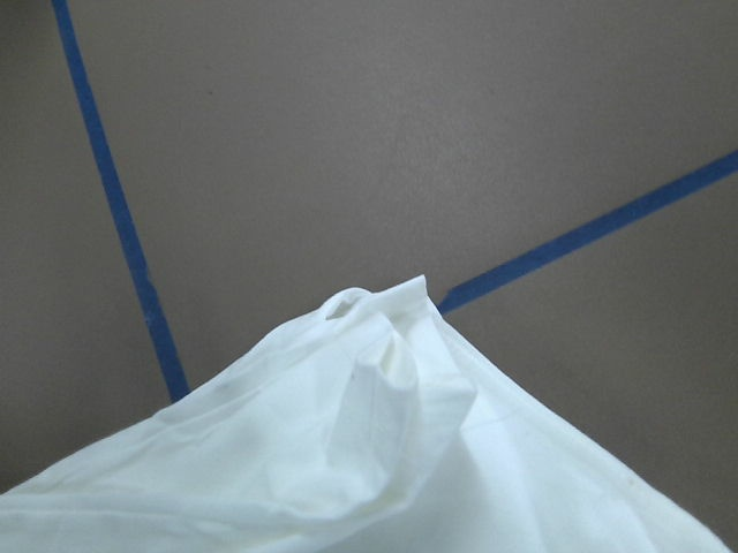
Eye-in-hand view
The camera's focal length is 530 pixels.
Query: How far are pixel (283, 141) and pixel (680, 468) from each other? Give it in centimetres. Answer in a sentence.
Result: The distance separating pixel (283, 141) and pixel (680, 468) is roughly 25.0 cm.
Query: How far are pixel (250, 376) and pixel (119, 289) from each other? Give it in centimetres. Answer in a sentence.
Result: The distance separating pixel (250, 376) and pixel (119, 289) is roughly 9.4 cm.
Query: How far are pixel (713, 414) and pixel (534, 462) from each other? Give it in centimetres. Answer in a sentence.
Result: The distance separating pixel (713, 414) and pixel (534, 462) is roughly 7.7 cm.
